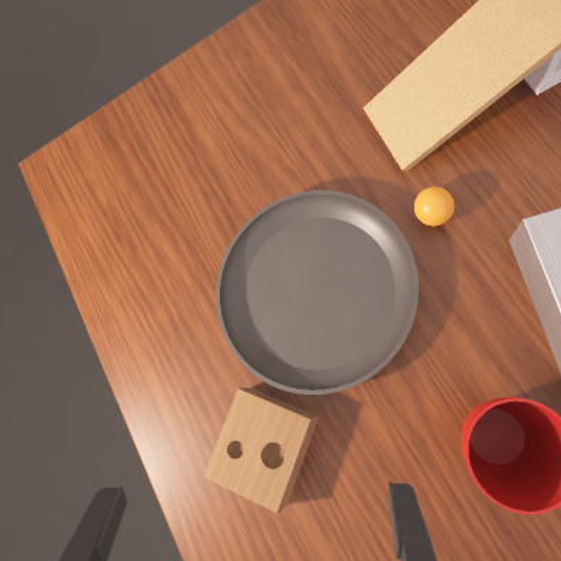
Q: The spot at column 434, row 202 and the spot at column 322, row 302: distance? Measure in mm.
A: 111
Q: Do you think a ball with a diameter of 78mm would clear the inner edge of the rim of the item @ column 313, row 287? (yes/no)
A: yes
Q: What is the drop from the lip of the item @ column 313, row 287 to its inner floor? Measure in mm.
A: 15
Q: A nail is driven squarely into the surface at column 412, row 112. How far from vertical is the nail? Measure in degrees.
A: 26
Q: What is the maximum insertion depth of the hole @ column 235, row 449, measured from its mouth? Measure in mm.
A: 7
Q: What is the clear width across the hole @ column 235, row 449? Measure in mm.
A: 12
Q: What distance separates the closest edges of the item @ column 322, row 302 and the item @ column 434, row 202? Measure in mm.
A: 17
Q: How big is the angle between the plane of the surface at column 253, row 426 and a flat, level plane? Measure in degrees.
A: 0
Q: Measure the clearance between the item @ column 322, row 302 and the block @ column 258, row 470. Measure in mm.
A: 10
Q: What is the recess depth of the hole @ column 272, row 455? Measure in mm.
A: 9
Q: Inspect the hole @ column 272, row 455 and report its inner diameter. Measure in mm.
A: 17
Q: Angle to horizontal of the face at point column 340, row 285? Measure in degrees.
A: 0
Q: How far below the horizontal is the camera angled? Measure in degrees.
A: 70
